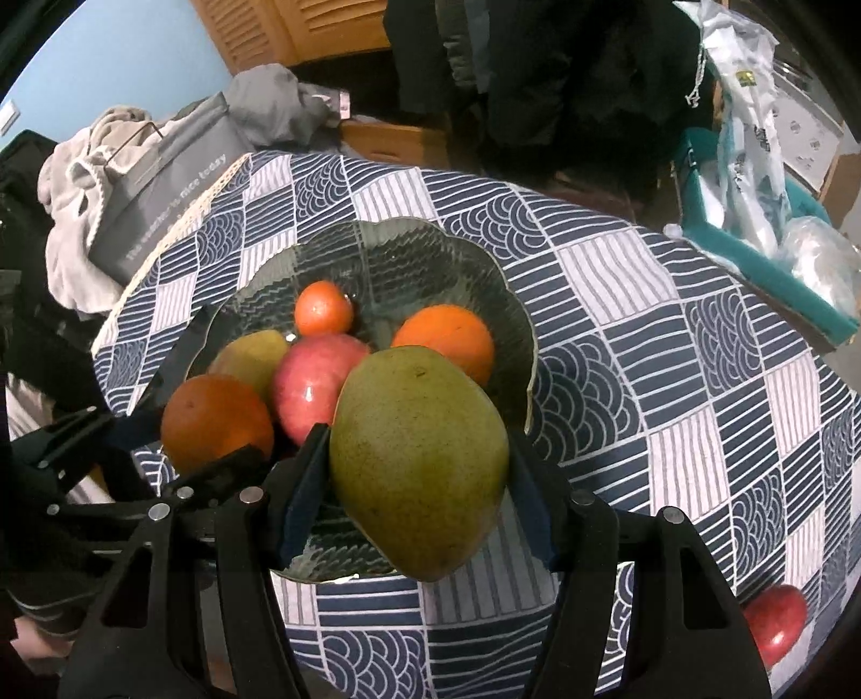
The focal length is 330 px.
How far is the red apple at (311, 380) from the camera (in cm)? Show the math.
Actual size ~ 6.0 cm
Endpoints: (284, 431), (338, 334)
Apparent size = sqrt((338 - 284)**2 + (431 - 334)**2) = 111 px
Distance from the camera = focal length * actual size / apparent size = 330 * 6.0 / 111 = 17.8 cm
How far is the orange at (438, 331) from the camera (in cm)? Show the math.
Actual size ~ 4.9 cm
Endpoints: (408, 318), (493, 356)
Apparent size = sqrt((493 - 408)**2 + (356 - 318)**2) = 93 px
Distance from the camera = focal length * actual size / apparent size = 330 * 4.9 / 93 = 17.4 cm
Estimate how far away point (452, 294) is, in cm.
23.7
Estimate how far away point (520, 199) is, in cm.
25.0
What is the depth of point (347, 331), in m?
0.240
